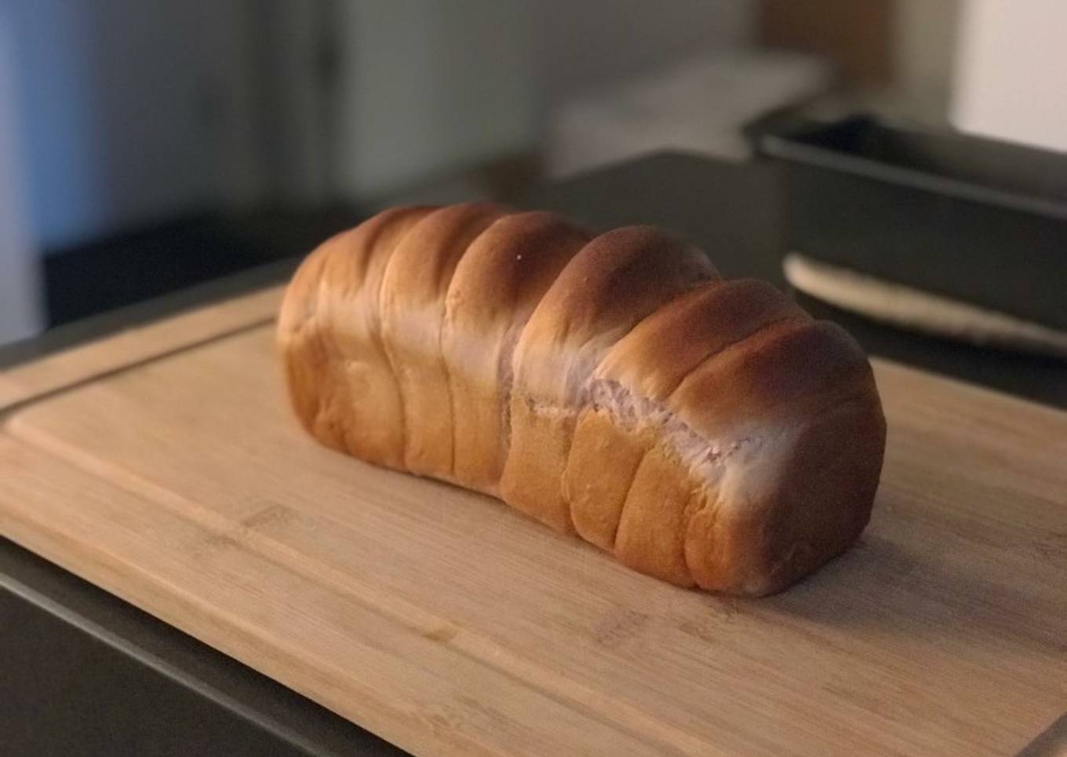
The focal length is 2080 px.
Distance of the spot at pixel (279, 507) relative to the golden brown crust at (590, 388)?
(A) 1204 mm (B) 288 mm (C) 141 mm (D) 589 mm

C

I'm wondering how far the spot at pixel (736, 306) is from the spot at pixel (169, 528).
(A) 237 mm (B) 492 mm

A

Find the distance between the spot at pixel (279, 507) and the camera.
(A) 276 mm (B) 824 mm (C) 160 mm (D) 477 mm

B

